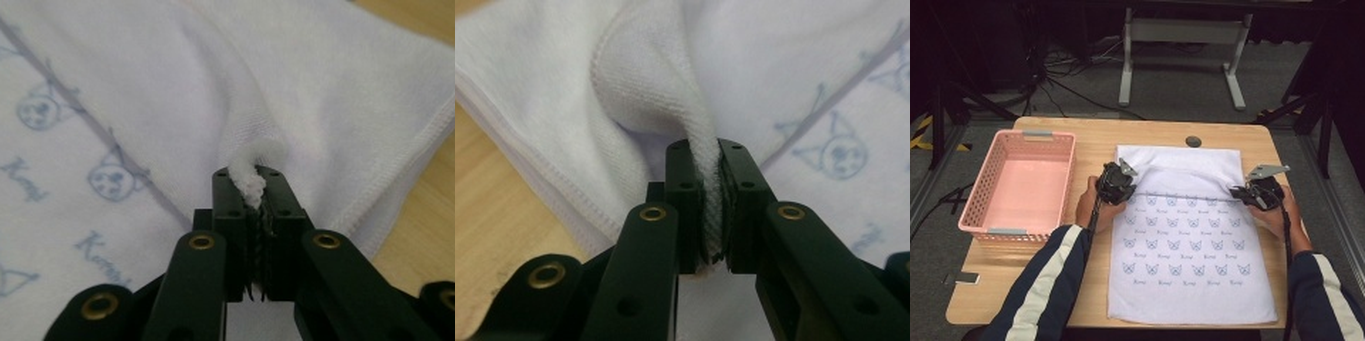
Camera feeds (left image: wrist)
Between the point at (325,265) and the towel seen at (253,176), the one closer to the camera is the point at (325,265).
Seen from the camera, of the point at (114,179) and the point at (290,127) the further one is the point at (290,127).
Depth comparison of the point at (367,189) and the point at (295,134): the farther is the point at (295,134).
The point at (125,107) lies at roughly 14.9 centimetres from the camera.
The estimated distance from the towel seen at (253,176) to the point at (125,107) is 8.5 centimetres.
